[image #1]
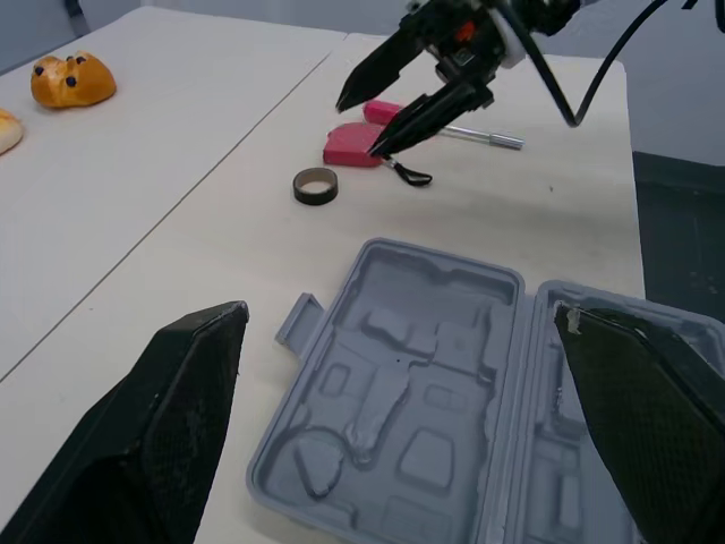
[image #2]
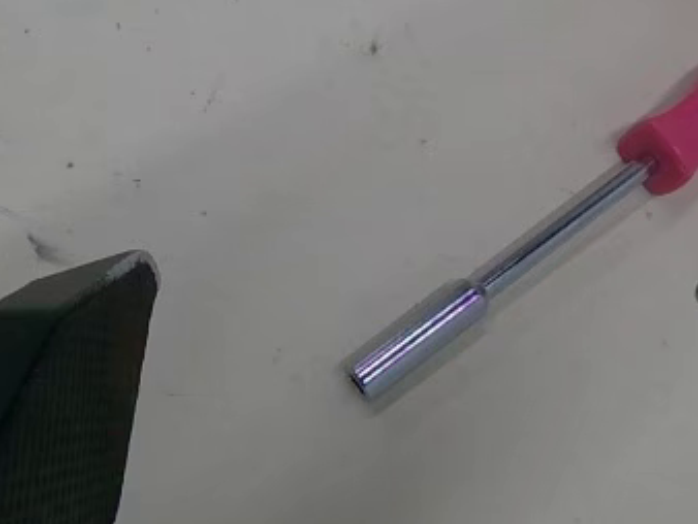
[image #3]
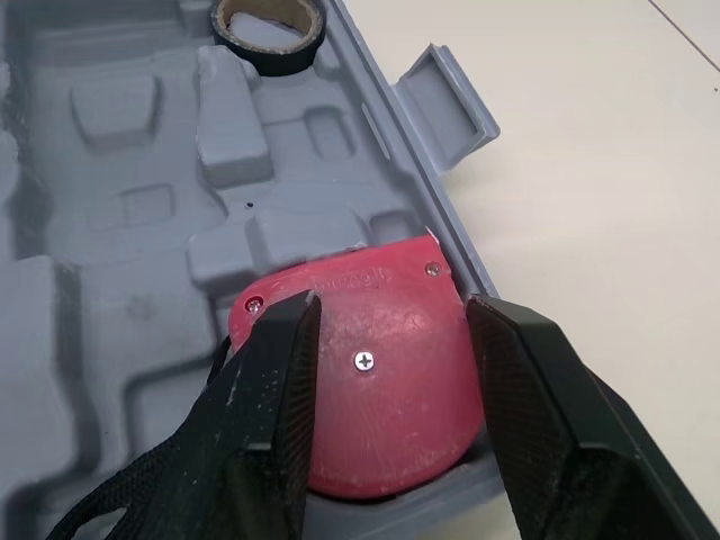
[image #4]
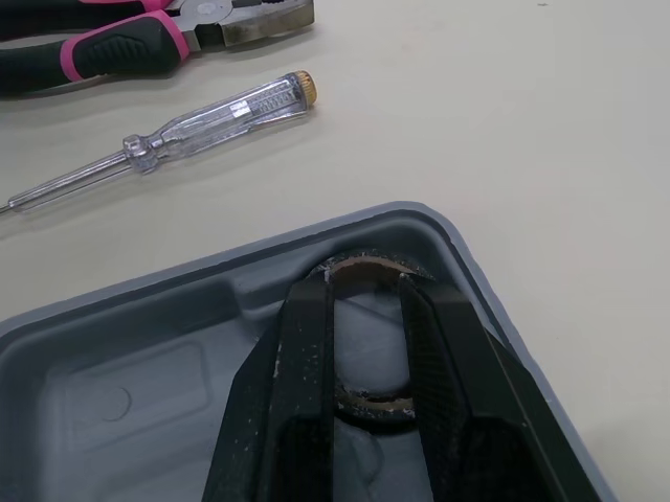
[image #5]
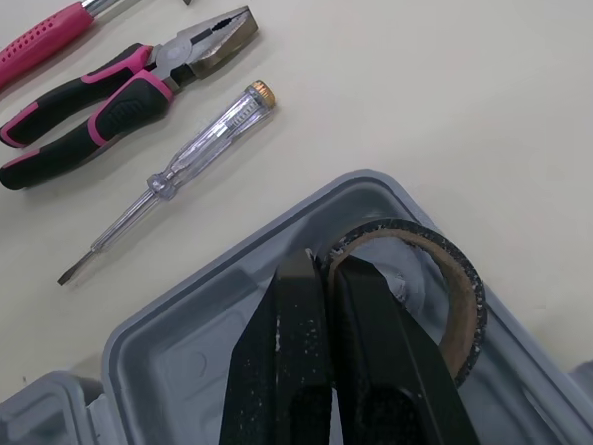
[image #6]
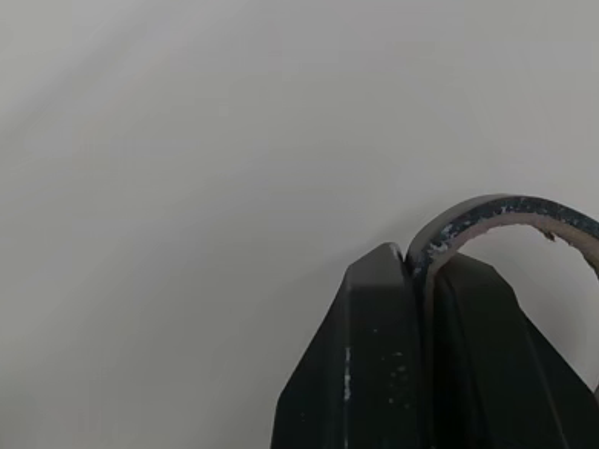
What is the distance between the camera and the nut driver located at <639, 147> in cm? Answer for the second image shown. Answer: 19.8 cm
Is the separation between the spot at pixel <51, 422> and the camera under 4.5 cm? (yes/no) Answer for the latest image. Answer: No
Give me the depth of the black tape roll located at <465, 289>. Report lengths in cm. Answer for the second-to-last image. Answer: 9.1 cm
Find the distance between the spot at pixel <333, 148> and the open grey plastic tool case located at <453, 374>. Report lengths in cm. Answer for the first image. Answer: 26.7 cm
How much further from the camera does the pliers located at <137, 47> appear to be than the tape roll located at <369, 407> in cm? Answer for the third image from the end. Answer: 5.9 cm
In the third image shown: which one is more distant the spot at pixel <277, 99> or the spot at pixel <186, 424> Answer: The spot at pixel <277, 99>
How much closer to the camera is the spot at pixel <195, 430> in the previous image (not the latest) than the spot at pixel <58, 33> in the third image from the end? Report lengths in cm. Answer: 4.0 cm
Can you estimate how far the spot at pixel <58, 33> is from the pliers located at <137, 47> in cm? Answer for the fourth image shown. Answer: 4.8 cm
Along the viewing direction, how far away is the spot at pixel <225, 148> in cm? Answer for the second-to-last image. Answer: 17.7 cm
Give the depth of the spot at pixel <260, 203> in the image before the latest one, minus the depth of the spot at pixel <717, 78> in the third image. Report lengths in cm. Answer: -6.3 cm
